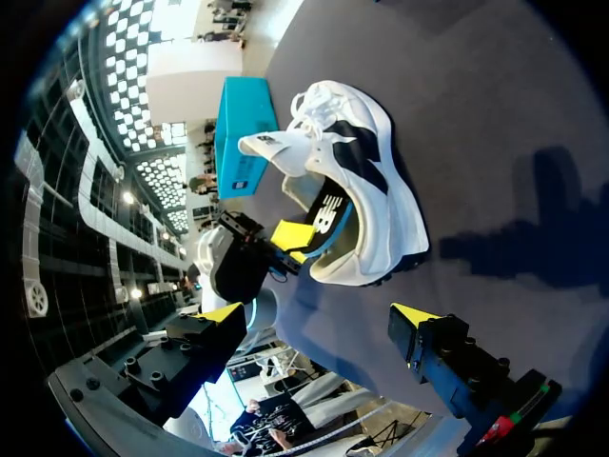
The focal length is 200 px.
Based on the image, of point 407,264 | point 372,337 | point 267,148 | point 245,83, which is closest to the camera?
point 267,148

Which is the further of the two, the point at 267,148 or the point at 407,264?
the point at 407,264

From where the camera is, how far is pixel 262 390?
2714mm

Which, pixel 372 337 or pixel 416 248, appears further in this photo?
pixel 372 337

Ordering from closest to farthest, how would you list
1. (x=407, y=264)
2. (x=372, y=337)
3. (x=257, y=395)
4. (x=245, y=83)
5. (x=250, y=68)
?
(x=407, y=264) < (x=372, y=337) < (x=245, y=83) < (x=257, y=395) < (x=250, y=68)

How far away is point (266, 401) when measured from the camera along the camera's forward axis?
2145 mm

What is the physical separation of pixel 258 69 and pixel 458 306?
430.8 cm

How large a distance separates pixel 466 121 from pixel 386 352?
1.114 ft

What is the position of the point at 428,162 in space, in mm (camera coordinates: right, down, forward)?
(119, -77, 181)

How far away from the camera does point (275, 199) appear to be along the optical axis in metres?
0.568

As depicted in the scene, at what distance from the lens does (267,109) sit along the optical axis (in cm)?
48.0

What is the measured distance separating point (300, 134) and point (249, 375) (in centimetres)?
483.9

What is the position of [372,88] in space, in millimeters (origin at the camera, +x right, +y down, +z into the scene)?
(75, -199, 213)

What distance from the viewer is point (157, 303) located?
4968 millimetres

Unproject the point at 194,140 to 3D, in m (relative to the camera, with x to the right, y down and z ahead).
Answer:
(-4.194, -3.189, 5.341)

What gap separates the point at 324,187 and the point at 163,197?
25.701 ft

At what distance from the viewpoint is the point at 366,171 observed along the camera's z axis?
17.9cm

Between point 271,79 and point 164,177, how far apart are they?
719.2 cm

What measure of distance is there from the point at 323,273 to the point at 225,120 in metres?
0.773

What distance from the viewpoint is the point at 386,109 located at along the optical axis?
206mm

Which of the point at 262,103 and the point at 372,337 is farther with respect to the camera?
the point at 262,103

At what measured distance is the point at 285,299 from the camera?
0.652 metres

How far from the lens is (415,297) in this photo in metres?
0.224
